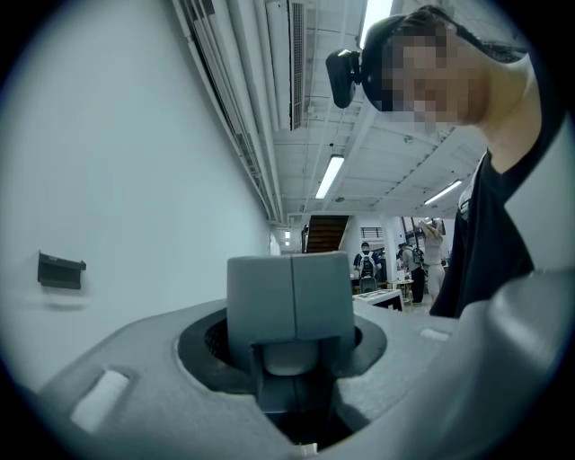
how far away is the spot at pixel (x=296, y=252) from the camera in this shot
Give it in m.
about 4.485 meters
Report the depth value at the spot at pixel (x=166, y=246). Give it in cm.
about 66.3 centimeters
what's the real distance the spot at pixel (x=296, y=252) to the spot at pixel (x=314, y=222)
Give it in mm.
about 1217 millimeters
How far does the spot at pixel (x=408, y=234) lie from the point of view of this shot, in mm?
about 3754 millimeters
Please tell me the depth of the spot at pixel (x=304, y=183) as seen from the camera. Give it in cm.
about 283.7 centimeters
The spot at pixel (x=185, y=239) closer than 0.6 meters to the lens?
no
